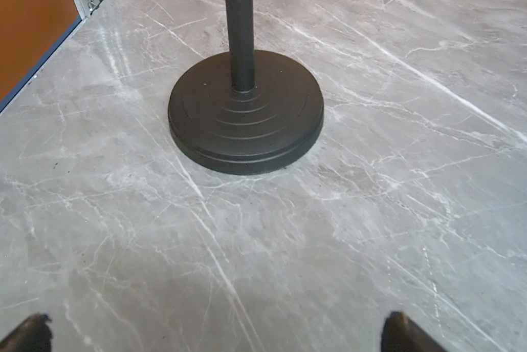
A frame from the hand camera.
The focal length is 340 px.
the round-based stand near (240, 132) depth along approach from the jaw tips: 13.7cm.
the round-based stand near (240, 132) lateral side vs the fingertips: Right.
